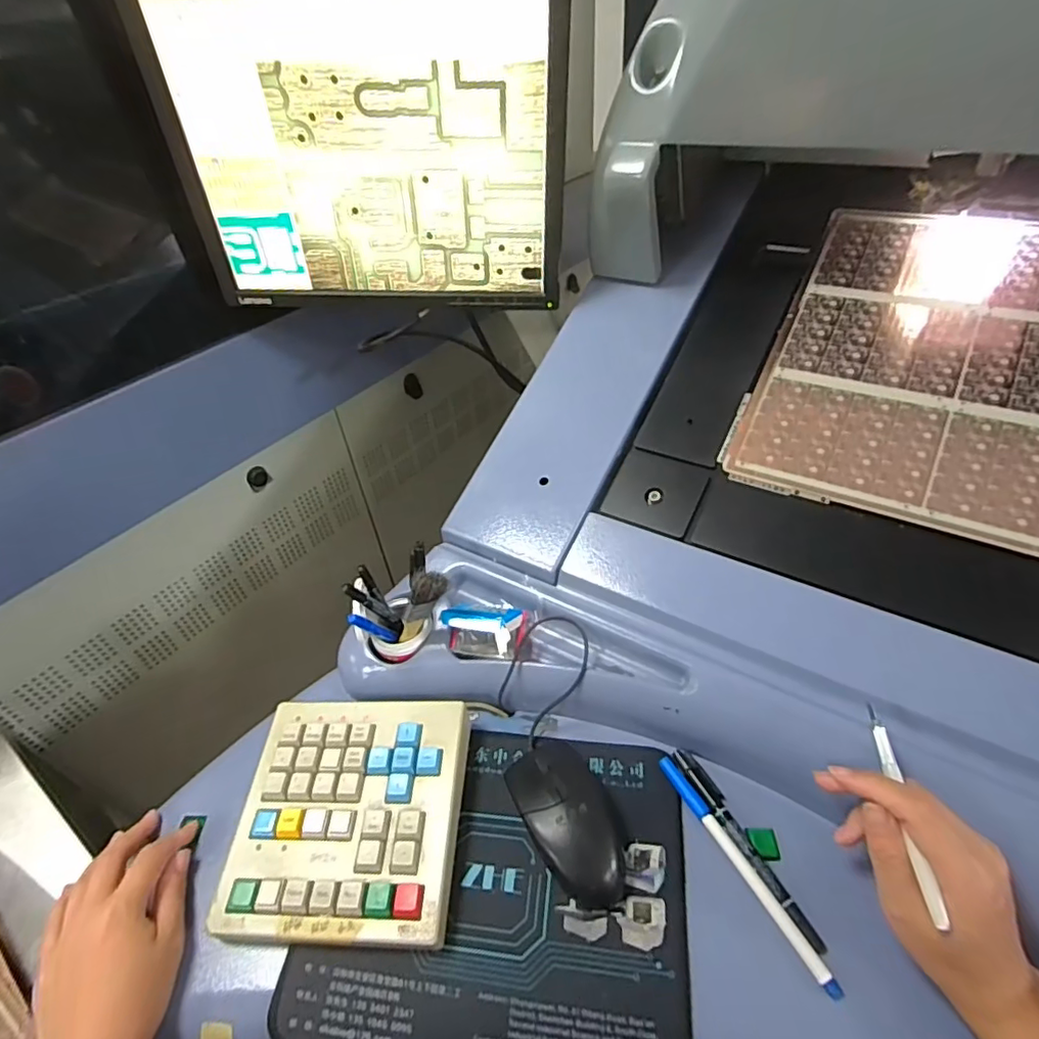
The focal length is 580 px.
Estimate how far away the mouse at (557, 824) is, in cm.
41.2
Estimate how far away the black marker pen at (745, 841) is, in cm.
40.4
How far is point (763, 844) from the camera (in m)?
0.403
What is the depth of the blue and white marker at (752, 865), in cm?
39.3
